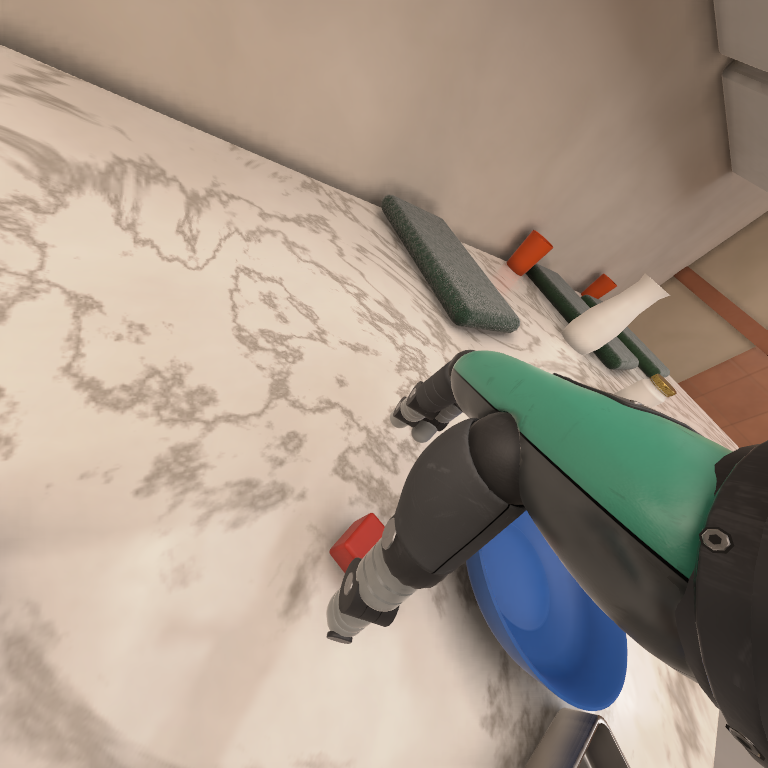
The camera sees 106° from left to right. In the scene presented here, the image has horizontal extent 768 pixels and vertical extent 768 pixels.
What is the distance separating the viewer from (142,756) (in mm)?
134

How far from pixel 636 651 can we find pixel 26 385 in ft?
2.018

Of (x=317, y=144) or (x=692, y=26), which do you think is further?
(x=692, y=26)

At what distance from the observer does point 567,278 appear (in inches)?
56.82

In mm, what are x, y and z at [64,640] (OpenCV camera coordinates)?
(-158, 127, 141)

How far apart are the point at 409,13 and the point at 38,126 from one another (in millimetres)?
577

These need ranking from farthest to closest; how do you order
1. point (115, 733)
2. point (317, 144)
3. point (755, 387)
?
1. point (755, 387)
2. point (317, 144)
3. point (115, 733)

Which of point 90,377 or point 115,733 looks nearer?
point 115,733

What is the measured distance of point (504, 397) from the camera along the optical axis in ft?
0.327

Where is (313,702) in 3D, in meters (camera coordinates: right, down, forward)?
(-0.042, 0.192, 0.172)

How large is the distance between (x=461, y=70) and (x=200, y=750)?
962 millimetres

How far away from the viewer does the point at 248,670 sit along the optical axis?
16.6 cm

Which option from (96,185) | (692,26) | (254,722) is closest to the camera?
(254,722)

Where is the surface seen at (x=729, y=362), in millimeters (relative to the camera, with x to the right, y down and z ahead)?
(2136, -133, 1760)

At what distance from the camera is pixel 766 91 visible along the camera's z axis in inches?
28.84

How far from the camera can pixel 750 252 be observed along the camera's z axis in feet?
5.536

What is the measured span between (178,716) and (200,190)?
0.530 meters

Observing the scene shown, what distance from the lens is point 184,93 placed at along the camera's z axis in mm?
470

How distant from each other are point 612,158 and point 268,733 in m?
1.422

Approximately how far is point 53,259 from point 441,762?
0.480 meters

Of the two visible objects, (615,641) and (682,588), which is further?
(615,641)

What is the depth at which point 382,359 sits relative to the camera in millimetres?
388

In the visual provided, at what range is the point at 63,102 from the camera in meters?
0.360
